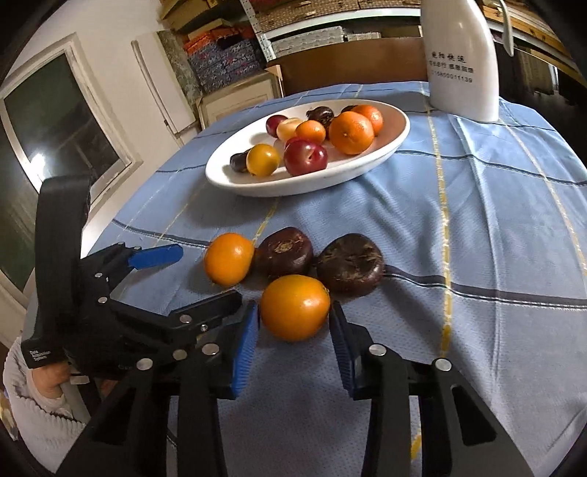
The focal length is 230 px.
Of the white oval plate located at 371,161 and the surface at 190,175, the one with the larger depth is the surface at 190,175.
Comparing how far the surface at 276,182 and the surface at 228,199 are from the camera, the nearer is the surface at 276,182.
The larger-looking orange fruit located at 228,258 sits fifteen centimetres from the camera.
From the viewpoint of this photo, the surface at 346,171 is seventeen centimetres away.
The surface at 179,321 is at a depth of eleven centimetres.
